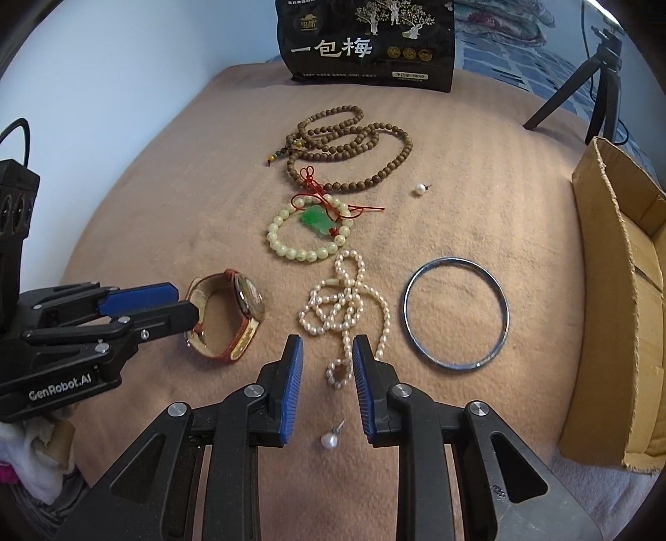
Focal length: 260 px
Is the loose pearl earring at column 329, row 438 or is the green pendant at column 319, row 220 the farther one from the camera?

The green pendant.

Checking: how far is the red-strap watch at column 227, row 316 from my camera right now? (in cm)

16.3 cm.

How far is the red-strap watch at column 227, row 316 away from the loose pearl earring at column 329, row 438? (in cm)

10.2 cm.

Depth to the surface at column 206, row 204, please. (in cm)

21.6 cm.

